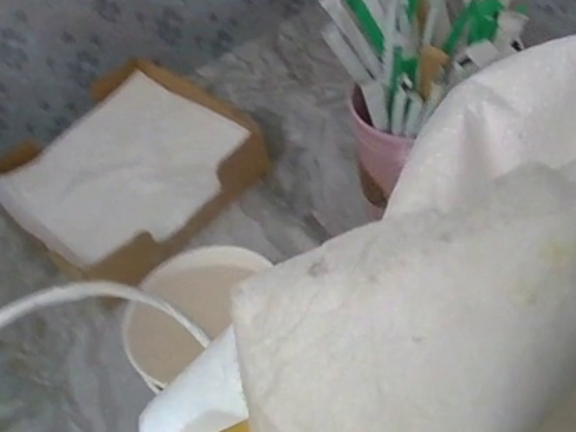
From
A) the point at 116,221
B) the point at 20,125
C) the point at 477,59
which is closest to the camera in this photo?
the point at 477,59

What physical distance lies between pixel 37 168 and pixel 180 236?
18.1cm

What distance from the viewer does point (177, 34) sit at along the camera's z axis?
32.28 inches

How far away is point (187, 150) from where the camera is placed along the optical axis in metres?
0.654

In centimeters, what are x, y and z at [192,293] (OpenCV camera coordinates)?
(-5.5, 4.5, 39.1)

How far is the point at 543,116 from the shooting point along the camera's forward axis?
94mm

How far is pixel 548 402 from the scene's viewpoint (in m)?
0.056

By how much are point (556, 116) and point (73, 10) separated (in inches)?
28.47

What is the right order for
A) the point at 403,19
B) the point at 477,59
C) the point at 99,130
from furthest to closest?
the point at 99,130
the point at 403,19
the point at 477,59

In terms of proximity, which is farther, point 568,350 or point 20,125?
point 20,125

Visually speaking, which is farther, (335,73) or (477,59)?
(335,73)

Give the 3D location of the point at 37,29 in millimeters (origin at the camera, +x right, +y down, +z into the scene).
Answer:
(-271, -203, 718)

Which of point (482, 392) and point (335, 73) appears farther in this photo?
point (335, 73)

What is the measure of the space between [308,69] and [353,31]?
0.284 meters

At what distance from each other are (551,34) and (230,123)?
1.260 ft

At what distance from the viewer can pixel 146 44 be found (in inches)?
31.71

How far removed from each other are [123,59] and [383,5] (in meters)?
0.428

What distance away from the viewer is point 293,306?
0.206 ft

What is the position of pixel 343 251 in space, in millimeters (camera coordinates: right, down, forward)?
(6, 4, 67)

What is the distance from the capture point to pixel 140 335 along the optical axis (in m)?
0.354

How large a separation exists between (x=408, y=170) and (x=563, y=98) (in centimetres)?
2.7

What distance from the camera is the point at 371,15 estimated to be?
466mm

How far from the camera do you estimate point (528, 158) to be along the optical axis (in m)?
0.092
